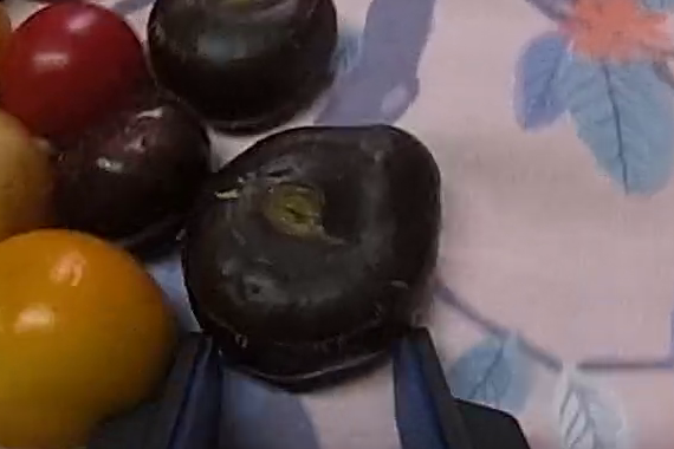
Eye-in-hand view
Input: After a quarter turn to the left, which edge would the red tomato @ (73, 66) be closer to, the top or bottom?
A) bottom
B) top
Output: A)
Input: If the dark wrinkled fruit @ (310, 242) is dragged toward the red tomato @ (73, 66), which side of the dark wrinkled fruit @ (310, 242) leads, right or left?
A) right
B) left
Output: B)
